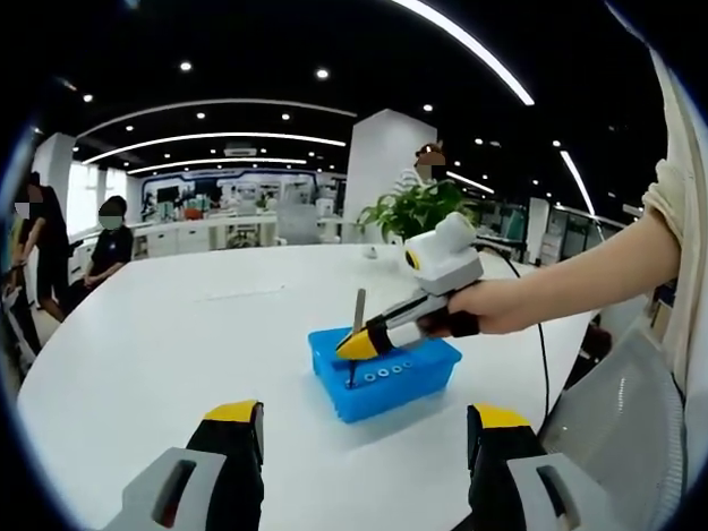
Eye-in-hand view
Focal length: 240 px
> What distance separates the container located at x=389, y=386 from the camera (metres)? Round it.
0.2
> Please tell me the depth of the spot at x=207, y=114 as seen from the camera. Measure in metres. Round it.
3.0
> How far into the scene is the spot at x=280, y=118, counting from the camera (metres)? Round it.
3.7
